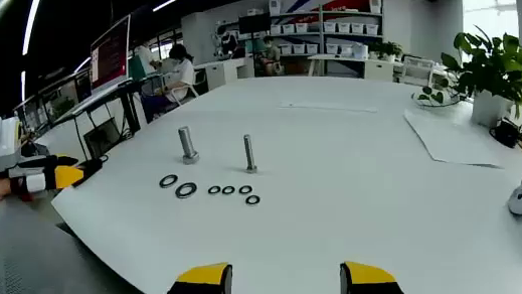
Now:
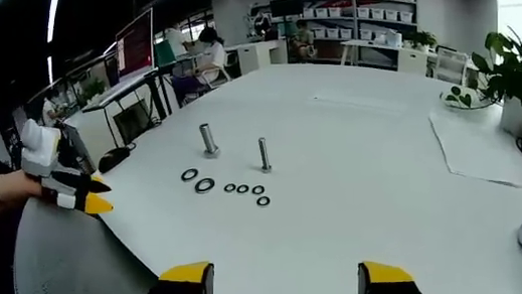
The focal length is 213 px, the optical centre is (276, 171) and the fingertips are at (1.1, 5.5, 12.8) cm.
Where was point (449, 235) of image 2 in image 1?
[443, 213]
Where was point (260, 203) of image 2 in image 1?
[249, 202]
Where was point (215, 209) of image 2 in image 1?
[199, 213]
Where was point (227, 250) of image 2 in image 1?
[219, 252]
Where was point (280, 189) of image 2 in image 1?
[268, 188]
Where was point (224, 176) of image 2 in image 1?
[207, 179]
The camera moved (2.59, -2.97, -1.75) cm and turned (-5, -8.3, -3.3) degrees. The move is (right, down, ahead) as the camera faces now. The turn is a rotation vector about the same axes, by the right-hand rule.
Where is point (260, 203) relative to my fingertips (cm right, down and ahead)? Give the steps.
Match in image 1: (249, 202)
Lens distortion: small
Without the rotation = (249, 202) rotated by (5, 8.3, 3.3) degrees = (279, 182)
Parallax in y = 182 - 203 = -21 px
Pixels from centre = 182 - 171 = 11 px
Depth = (focal length · move down - pixels from centre · move ahead) / parallax = (213 · (-2.97) - 11 · (-1.75)) / (-21) = (-632.61 - (-19.25)) / (-21) = -613.36 / (-21) = 29.2 cm
Right of the camera ≈ -2.3 cm
Down from the camera ≈ 4.5 cm
Offset = (right, down, depth) - fingertips = (-2.3, 4.5, 29.2) - (1.1, 5.5, 12.8) = (-3.4, -1.0, 16.4) cm
Between the fingers? no
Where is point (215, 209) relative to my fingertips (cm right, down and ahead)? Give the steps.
Match in image 1: (199, 213)
Lens distortion: small
Without the rotation = (199, 213) rotated by (5, 8.3, 3.3) degrees = (231, 189)
Parallax in y = 189 - 209 = -20 px
Pixels from centre = 189 - 171 = 18 px
Depth = (focal length · move down - pixels from centre · move ahead) / parallax = (213 · (-2.97) - 18 · (-1.75)) / (-20) = (-632.61 - (-31.5)) / (-20) = -601.11 / (-20) = 30.1 cm
Right of the camera ≈ -9.0 cm
Down from the camera ≈ 5.7 cm
Offset = (right, down, depth) - fingertips = (-9.0, 5.7, 30.1) - (1.1, 5.5, 12.8) = (-10.1, 0.2, 17.3) cm
Between the fingers? no
